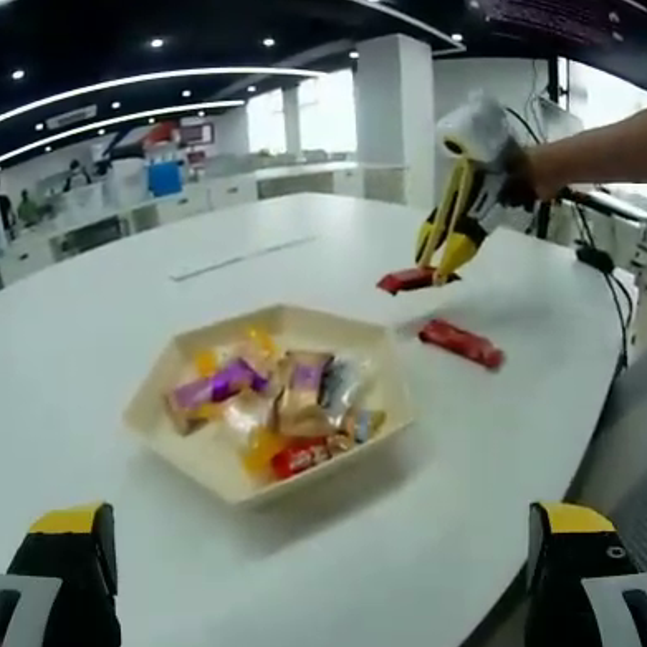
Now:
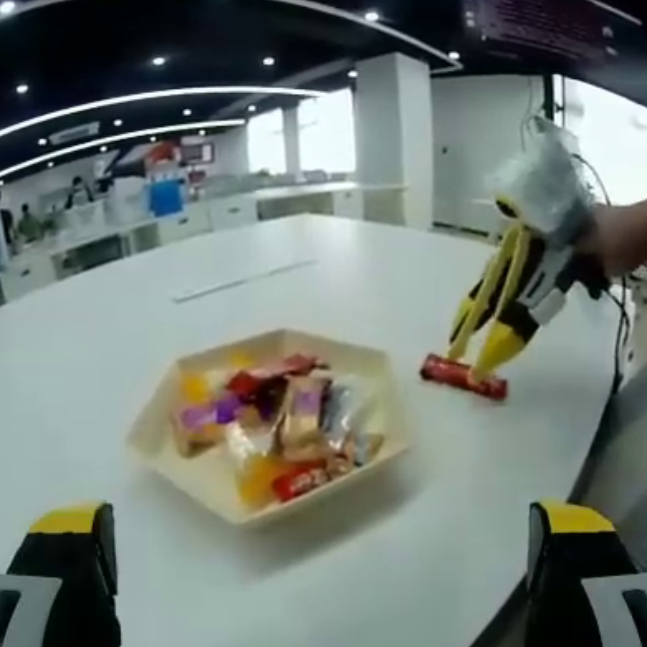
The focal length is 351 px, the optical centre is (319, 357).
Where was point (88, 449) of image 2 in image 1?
[85, 429]
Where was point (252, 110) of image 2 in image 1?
[252, 90]
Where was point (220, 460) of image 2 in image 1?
[218, 437]
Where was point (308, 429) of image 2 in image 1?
[307, 404]
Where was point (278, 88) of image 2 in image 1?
[279, 69]
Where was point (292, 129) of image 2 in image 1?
[292, 109]
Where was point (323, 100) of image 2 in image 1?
[324, 80]
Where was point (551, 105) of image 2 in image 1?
[556, 88]
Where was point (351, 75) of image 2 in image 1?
[352, 56]
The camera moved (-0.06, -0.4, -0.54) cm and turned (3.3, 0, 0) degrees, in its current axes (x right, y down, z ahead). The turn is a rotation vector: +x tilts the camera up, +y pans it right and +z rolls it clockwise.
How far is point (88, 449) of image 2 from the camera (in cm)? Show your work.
In image 1: (85, 429)
Lens distortion: too large to triangulate
Depth by eye ≈ 25.3 cm
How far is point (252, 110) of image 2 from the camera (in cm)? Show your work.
In image 1: (252, 90)
Lens distortion: too large to triangulate
Depth by eye ≈ 536.5 cm
